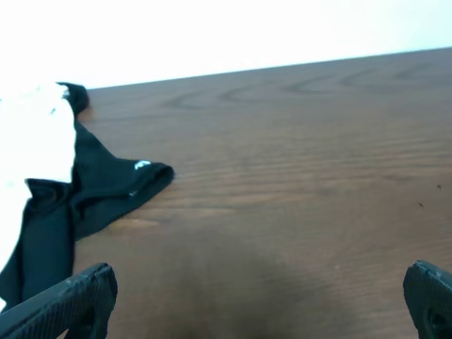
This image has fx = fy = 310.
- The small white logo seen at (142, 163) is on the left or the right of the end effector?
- Left.
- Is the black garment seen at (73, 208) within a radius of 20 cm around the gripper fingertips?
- No.
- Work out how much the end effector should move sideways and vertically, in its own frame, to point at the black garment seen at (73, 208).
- Left by 17.8 cm / down by 8.8 cm.
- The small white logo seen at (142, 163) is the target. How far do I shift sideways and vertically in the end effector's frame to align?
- Left by 13.4 cm / down by 7.3 cm.
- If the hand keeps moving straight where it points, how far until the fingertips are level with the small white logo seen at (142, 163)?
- 24.2 cm.
